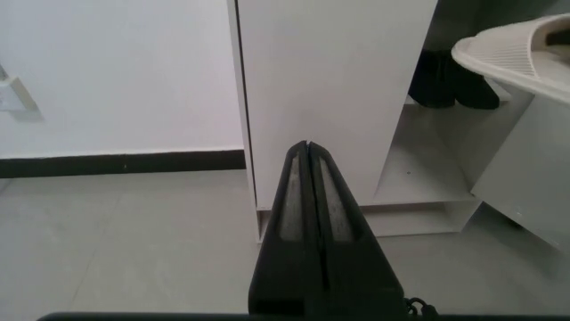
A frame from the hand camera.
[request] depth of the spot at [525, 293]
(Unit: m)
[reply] The depth is 0.579 meters.
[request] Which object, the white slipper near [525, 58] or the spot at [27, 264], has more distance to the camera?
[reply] The spot at [27, 264] is further.
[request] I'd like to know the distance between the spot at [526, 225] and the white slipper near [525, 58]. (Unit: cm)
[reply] Around 41.3 centimeters.
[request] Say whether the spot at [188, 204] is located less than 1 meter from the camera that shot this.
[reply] Yep
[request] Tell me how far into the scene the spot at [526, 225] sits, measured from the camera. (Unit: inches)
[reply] It's 20.5 inches away.
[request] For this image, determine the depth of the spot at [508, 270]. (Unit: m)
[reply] Close to 0.611 meters.
